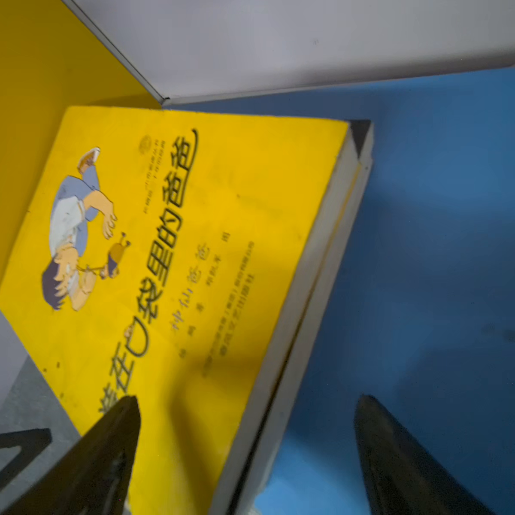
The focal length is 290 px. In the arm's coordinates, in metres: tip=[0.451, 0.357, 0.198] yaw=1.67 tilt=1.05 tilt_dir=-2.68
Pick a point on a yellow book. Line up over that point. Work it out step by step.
Yellow book: at (179, 249)
Spot straight below the gripper: (241, 412)
Gap right in the picture ≈ -0.021 m
Gap up in the picture ≈ 0.055 m
Picture right, in the arm's axes = (cos(yaw), sin(yaw)) = (cos(1.67), sin(1.67)) = (-0.099, 0.995)
Picture up, in the arm's axes = (-sin(yaw), cos(yaw)) = (-0.995, -0.099)
Move = gap right · picture right + gap up · picture up = -0.021 · (-0.099, 0.995) + 0.055 · (-0.995, -0.099) = (-0.053, -0.026) m
New position = tip + move = (0.451, 0.357) + (-0.053, -0.026) = (0.398, 0.331) m
Length of the move = √((-0.053)² + (-0.026)²) = 0.059 m
Lined up already (within 0.02 m)? 0.059 ≥ 0.02, so no
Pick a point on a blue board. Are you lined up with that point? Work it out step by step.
Blue board: at (488, 322)
Spot straight below the gripper: (241, 412)
Gap right in the picture ≈ 0.077 m
Gap up in the picture ≈ 0.026 m
Picture right, in the arm's axes = (cos(yaw), sin(yaw)) = (cos(1.67), sin(1.67)) = (-0.099, 0.995)
Picture up, in the arm's axes = (-sin(yaw), cos(yaw)) = (-0.995, -0.099)
Move = gap right · picture right + gap up · picture up = 0.077 · (-0.099, 0.995) + 0.026 · (-0.995, -0.099) = (-0.033, 0.074) m
New position = tip + move = (0.451, 0.357) + (-0.033, 0.074) = (0.418, 0.431) m
Length of the move = √((-0.033)² + 0.074²) = 0.081 m
Lined up (within 0.02 m)? 0.081 ≥ 0.02, so no
